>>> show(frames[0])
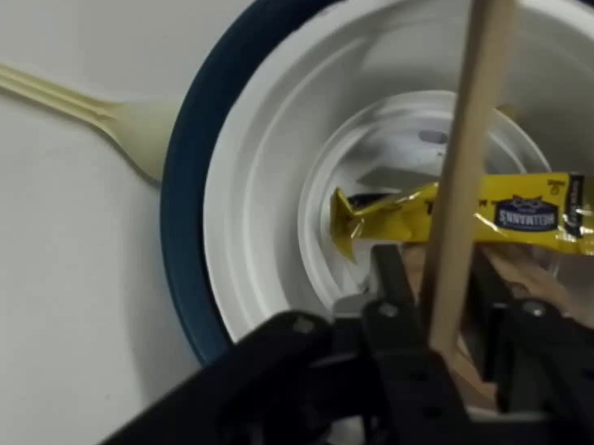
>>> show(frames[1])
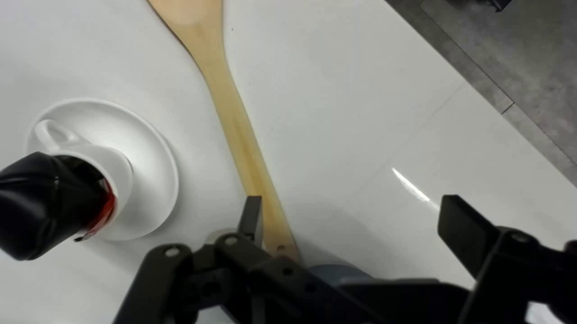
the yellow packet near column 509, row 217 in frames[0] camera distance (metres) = 0.205
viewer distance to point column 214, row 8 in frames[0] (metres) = 0.267
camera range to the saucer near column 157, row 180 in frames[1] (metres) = 0.281
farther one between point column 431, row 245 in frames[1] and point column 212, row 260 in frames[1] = point column 431, row 245 in frames[1]
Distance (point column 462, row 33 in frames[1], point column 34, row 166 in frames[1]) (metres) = 1.103
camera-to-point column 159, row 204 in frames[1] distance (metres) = 0.289
